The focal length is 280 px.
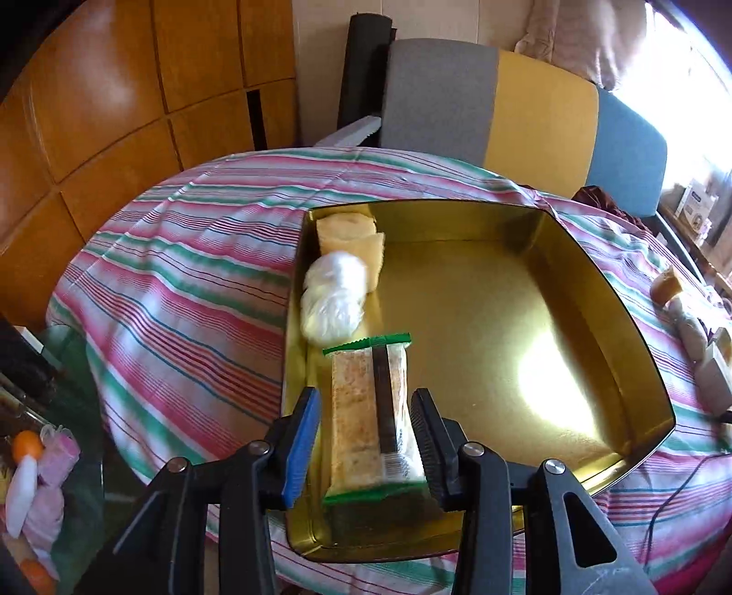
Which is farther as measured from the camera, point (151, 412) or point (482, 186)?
point (482, 186)

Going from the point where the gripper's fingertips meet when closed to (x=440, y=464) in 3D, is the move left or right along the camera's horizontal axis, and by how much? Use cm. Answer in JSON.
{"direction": "right", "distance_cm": 2.3}

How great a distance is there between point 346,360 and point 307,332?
0.141ft

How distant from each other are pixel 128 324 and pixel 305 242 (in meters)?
0.21

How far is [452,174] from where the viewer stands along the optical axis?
0.41m

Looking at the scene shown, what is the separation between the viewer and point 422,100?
72.1 centimetres

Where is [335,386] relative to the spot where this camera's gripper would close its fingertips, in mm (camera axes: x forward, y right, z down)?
(31, -16, 4)

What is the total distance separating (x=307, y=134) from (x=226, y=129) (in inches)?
22.08

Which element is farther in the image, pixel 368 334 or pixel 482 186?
pixel 482 186

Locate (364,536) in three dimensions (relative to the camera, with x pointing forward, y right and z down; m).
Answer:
(0.129, 0.001, 0.126)

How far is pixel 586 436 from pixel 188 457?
302 mm

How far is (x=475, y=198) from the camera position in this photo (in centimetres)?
37.1

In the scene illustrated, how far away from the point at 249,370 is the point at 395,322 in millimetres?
123

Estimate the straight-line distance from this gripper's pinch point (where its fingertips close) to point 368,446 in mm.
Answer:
30

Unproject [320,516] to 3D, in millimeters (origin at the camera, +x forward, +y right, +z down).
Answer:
(136, -26, 117)

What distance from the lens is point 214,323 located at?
0.23 meters

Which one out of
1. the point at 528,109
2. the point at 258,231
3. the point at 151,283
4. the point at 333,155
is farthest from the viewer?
the point at 528,109

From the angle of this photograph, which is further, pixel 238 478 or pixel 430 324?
pixel 430 324

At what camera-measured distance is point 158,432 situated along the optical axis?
163 mm

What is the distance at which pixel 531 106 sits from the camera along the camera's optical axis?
58.5cm

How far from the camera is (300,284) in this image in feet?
0.67

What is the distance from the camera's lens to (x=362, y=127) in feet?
2.34

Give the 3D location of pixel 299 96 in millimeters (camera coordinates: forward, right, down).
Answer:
(1020, -313, -1088)

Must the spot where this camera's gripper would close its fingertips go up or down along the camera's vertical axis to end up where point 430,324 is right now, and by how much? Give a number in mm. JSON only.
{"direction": "up", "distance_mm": 31}

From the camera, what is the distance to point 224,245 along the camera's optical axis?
1.008 feet

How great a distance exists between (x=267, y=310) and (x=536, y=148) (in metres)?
0.97

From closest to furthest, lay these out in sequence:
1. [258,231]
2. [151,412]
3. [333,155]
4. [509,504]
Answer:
1. [509,504]
2. [151,412]
3. [258,231]
4. [333,155]
